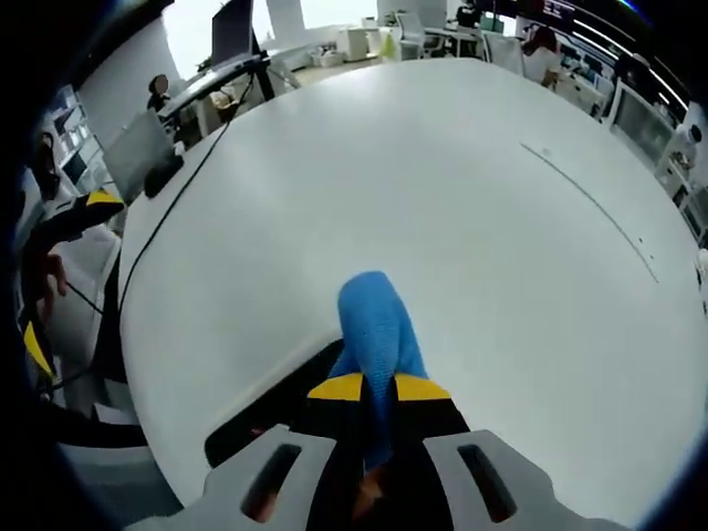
Query: Looking at this photo, what's the depth of the surface at (188, 138)?
Result: Around 126.0 centimetres.
Query: Looking at this photo, what's the depth of the surface at (311, 75)?
Result: Around 261.0 centimetres.
Query: Looking at this photo, what's the depth of the surface at (261, 342)?
Result: Around 14.6 centimetres.
Query: Looking at this photo, what's the depth of the surface at (482, 225)?
Result: Around 17.6 centimetres.
Query: Looking at this photo, what's the depth of the surface at (443, 418)?
Result: Around 6.4 centimetres.
Query: Looking at this photo, what's the depth of the surface at (503, 158)?
Result: Around 21.8 centimetres.
Query: Checking: how far is the surface at (457, 273) from my camera right now?
Result: Around 15.8 centimetres.
Query: How far does the surface at (311, 75) sit from the surface at (482, 225)?
Result: Around 395.2 centimetres.
